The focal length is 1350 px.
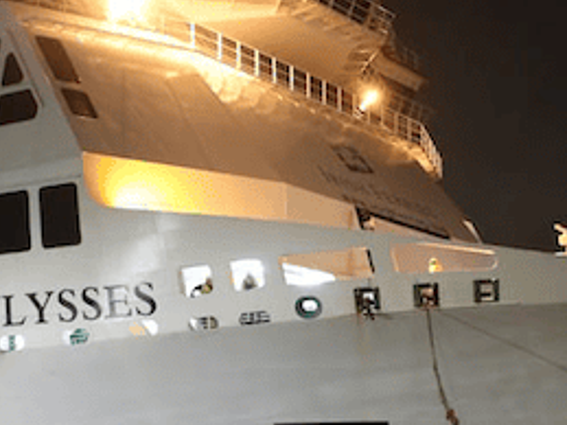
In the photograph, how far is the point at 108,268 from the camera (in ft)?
60.4

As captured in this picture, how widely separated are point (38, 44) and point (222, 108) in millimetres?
3016

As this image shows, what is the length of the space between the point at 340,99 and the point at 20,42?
6.35m

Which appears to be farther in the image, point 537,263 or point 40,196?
point 40,196

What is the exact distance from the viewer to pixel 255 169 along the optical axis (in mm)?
20721

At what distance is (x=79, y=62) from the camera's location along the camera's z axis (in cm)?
2039

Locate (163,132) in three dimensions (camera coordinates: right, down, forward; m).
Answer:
(-1.76, -1.17, 20.17)

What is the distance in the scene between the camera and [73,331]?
60.9 ft

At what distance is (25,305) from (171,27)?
5.29 m

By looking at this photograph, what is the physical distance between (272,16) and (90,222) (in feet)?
20.6

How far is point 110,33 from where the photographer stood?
20.9 m

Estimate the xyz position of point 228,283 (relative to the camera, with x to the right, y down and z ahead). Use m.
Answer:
(-0.70, 0.92, 17.45)

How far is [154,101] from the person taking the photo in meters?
20.6

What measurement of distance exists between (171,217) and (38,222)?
89.0 inches

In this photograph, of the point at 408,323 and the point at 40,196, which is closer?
the point at 408,323

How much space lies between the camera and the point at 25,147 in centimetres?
1951

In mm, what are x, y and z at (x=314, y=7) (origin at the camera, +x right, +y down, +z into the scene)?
(538, -3488, 23179)

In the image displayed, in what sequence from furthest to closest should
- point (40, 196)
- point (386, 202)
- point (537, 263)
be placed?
point (386, 202) → point (40, 196) → point (537, 263)

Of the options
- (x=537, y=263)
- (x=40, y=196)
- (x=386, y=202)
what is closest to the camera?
(x=537, y=263)

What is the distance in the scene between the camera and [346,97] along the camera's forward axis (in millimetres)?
24577

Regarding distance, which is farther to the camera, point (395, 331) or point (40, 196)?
point (40, 196)

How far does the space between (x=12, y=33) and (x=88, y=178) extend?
9.70ft

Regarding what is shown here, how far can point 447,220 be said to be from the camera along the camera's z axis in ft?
81.1
